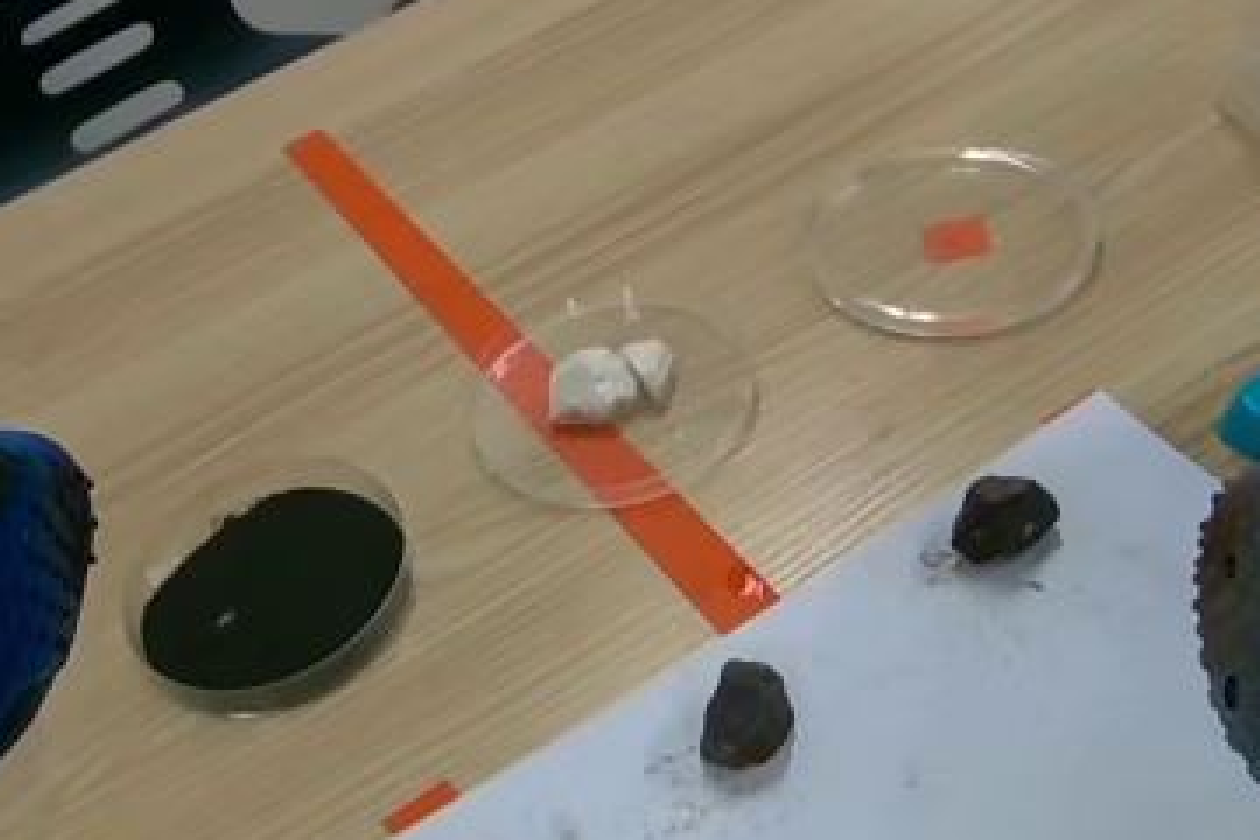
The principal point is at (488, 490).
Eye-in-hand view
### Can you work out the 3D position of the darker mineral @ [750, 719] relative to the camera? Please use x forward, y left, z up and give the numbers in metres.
[0.331, -0.063, -0.055]

